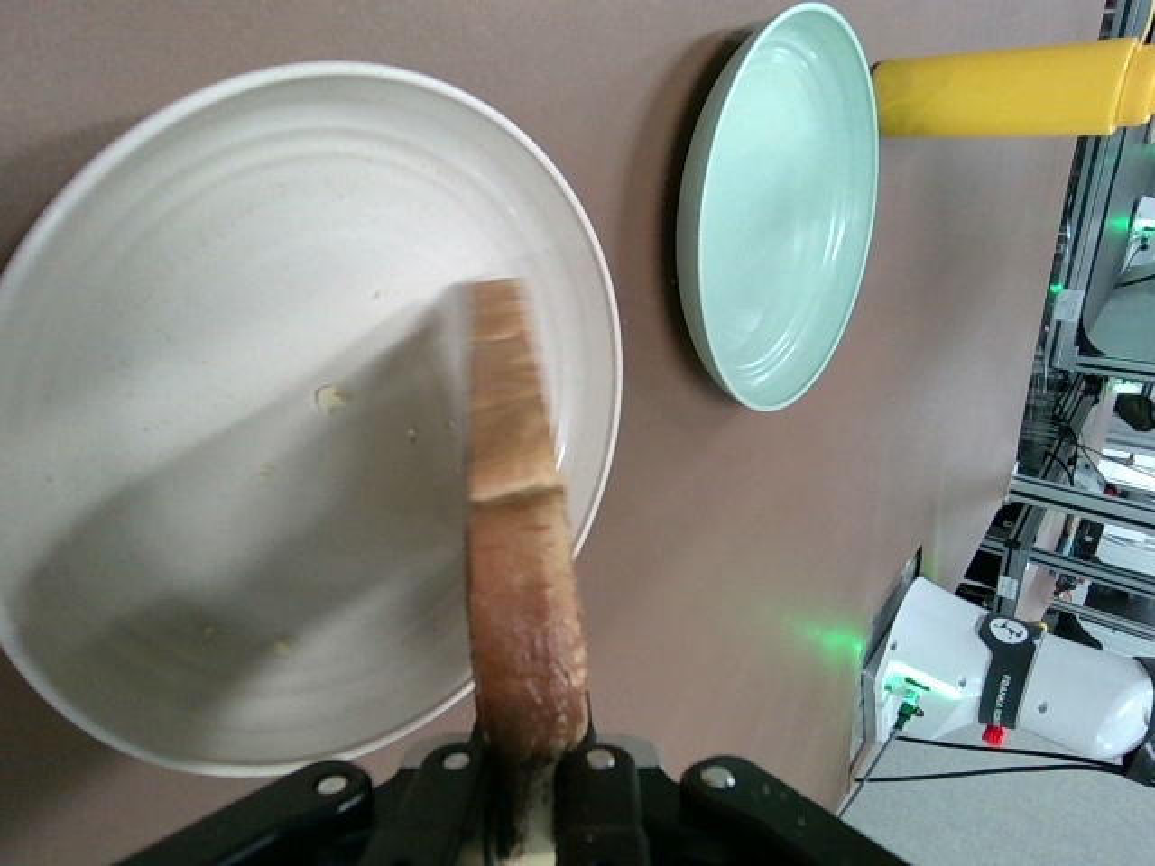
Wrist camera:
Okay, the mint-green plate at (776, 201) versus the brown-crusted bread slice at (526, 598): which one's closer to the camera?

The nearer one is the brown-crusted bread slice.

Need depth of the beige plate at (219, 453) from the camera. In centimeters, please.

That's 17.8 cm.

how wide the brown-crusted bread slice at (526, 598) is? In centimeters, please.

I'd say 1.8 cm.

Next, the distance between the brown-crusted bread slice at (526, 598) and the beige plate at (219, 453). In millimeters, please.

My estimate is 109 mm.

